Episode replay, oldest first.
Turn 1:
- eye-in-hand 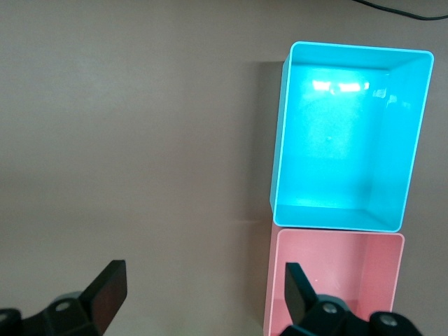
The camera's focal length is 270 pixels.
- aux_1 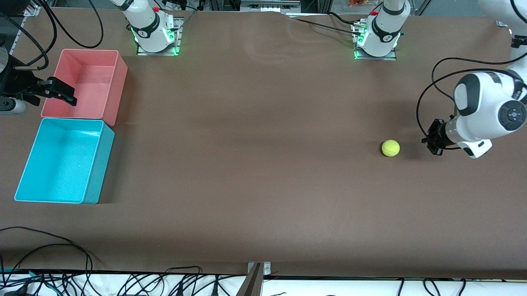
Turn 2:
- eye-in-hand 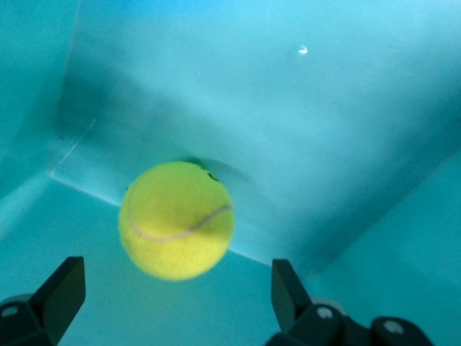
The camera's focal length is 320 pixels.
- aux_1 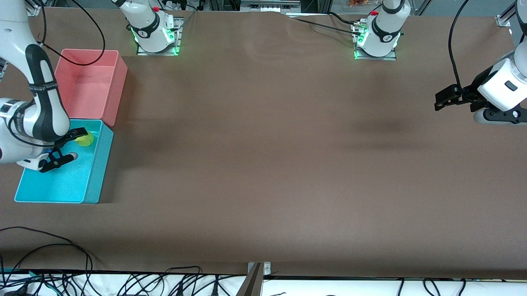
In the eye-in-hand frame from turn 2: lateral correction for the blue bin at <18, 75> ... Left
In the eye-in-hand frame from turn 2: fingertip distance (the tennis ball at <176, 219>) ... 2 cm
